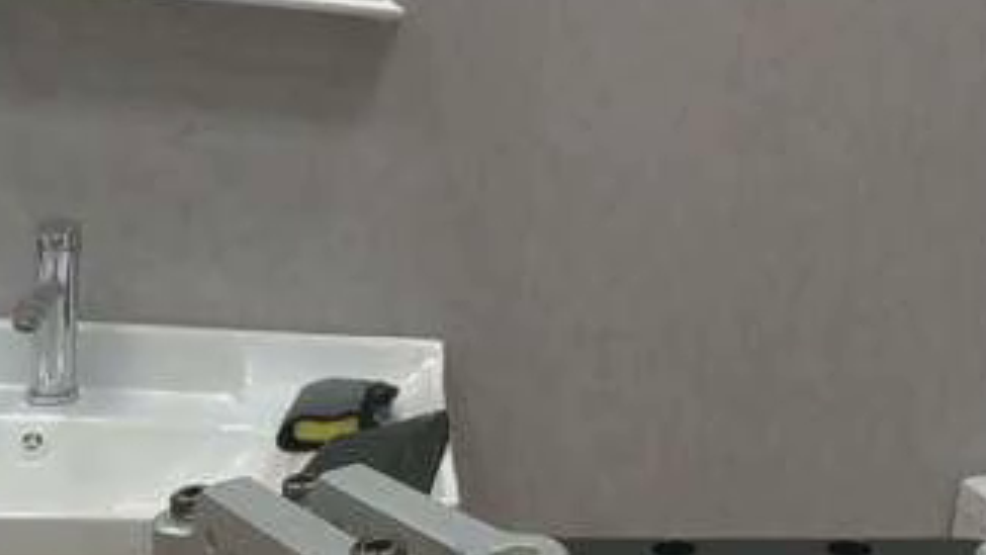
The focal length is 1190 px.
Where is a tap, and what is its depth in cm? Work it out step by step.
Location: (43, 313)
Endpoints: (44, 405), (48, 220)
Size in the image = sqrt((48 - 44)**2 + (405 - 220)**2) = 185 px
Real size ~ 19.4 cm
Distance = focal length * real size / size in the image = 1190 * 19.4 / 185 = 124.8 cm
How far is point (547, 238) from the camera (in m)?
1.390
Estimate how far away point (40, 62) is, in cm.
124.9
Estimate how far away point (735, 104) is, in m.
1.413
